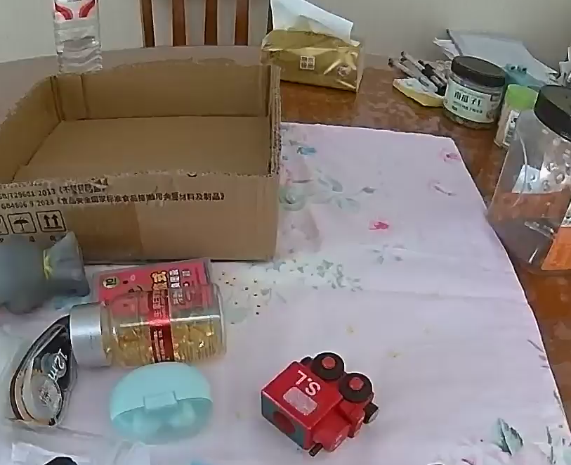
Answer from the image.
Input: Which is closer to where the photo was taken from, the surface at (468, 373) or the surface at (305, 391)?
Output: Looks like the surface at (305, 391).
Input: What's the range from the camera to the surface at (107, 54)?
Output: That's 78.4 centimetres.
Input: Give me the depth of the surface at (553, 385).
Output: Depth: 32.2 centimetres.
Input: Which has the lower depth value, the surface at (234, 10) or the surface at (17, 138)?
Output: The surface at (17, 138) is in front.
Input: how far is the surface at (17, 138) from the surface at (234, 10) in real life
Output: Roughly 102.7 centimetres in a straight line.
